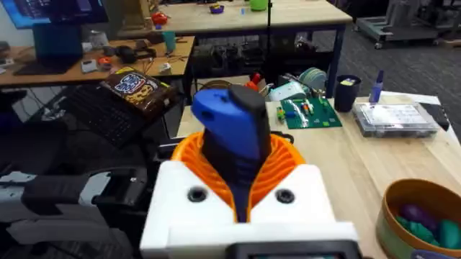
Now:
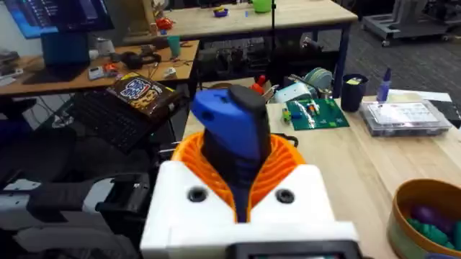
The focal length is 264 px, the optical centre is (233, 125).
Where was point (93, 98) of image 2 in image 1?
[86, 91]
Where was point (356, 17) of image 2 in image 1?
[350, 19]
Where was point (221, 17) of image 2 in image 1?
[217, 14]
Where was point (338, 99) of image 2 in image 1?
[332, 99]
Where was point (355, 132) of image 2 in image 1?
[347, 132]
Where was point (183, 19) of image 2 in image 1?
[178, 14]
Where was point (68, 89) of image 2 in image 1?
[60, 82]
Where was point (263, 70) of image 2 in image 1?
[258, 68]
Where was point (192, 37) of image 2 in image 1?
[188, 33]
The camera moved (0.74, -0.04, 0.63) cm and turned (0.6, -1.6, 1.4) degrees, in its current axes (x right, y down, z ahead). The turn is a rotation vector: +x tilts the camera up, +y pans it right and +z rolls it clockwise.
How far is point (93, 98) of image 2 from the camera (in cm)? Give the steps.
In image 1: (86, 91)
Lens distortion: small
Without the rotation = (86, 91) rotated by (-0.6, 1.6, -1.4) degrees = (95, 98)
Parallax in x = 95 - 93 = 2 px, too small to triangulate
Estimated depth ~ 101.9 cm
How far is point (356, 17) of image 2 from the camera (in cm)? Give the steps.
In image 1: (350, 19)
Lens distortion: small
Without the rotation = (350, 19) rotated by (-0.6, 1.6, -1.4) degrees = (356, 18)
Parallax in y = 18 - 17 = 1 px, too small to triangulate
Estimated depth ~ 200.4 cm
